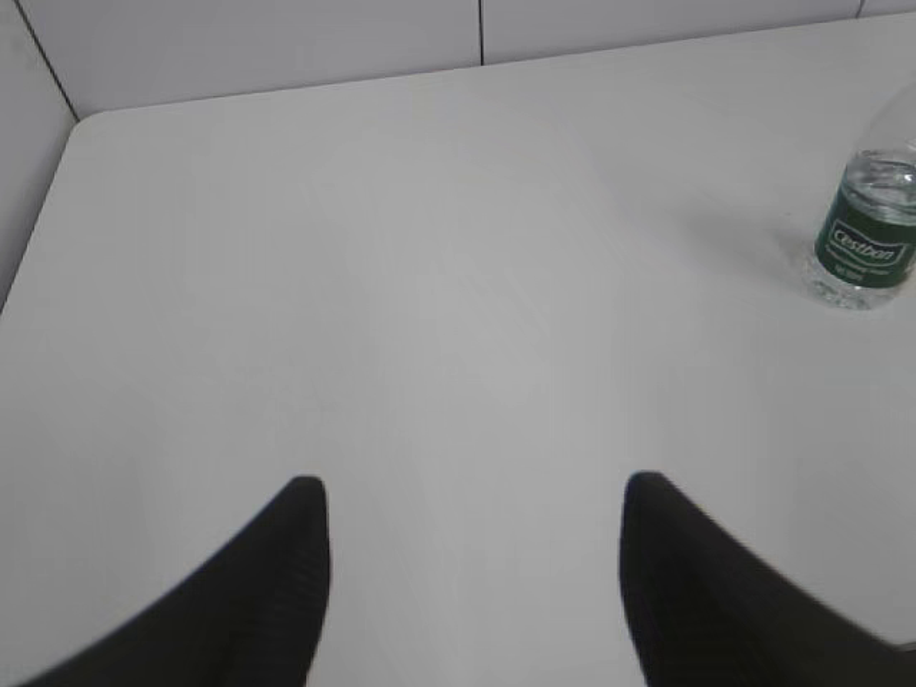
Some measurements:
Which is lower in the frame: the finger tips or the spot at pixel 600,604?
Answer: the spot at pixel 600,604
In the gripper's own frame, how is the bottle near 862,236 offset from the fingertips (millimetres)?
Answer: 236 to the right, 29 down, 314 forward
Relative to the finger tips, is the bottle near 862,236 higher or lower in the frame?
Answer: higher
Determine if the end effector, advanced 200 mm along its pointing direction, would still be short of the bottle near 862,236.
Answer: yep
